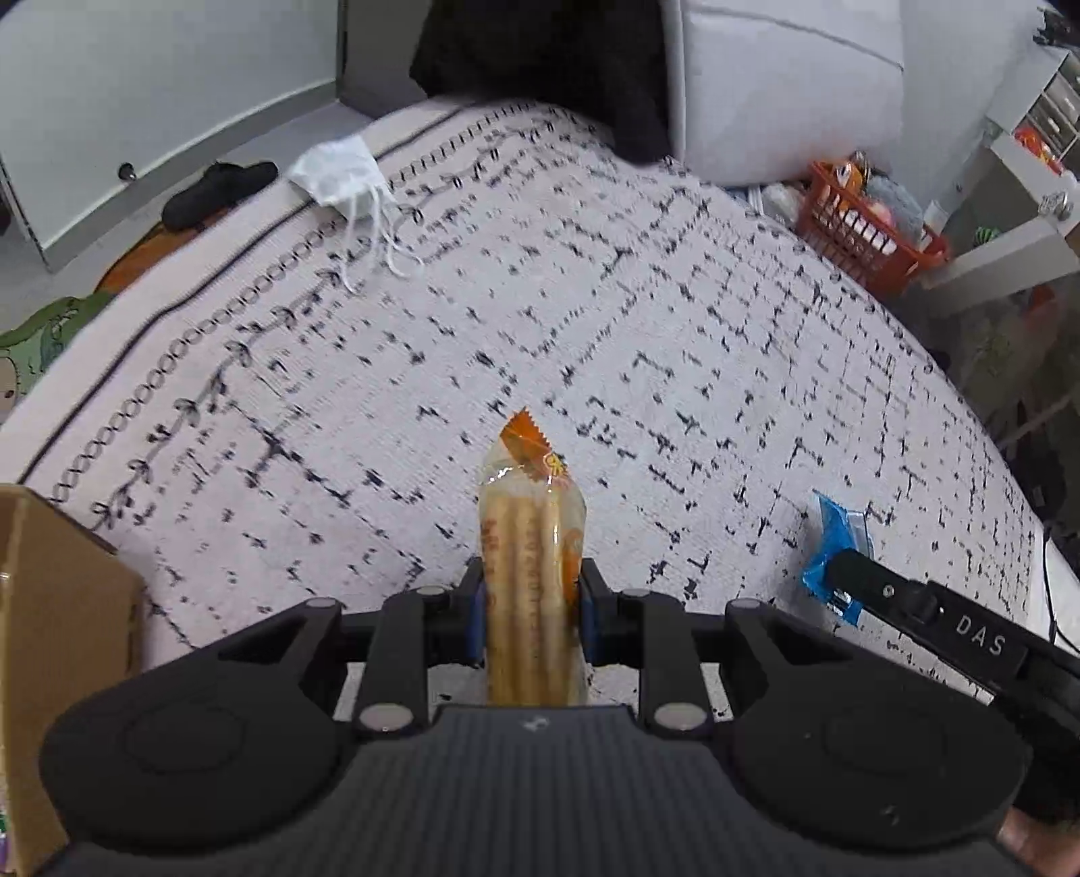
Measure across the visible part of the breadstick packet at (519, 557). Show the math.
True span ≈ 2.5 cm
Edges: (482, 557), (581, 557)
Apparent span = 581 - 482 = 99 px
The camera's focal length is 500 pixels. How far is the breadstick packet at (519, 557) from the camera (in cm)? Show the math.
Distance = focal length * true span / apparent span = 500 * 2.5 / 99 = 12.6 cm
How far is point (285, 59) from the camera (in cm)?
88.9
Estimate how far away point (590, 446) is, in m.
0.245
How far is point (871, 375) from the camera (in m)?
0.314
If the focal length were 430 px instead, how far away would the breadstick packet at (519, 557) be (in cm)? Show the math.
Distance = focal length * true span / apparent span = 430 * 2.5 / 99 = 10.9 cm
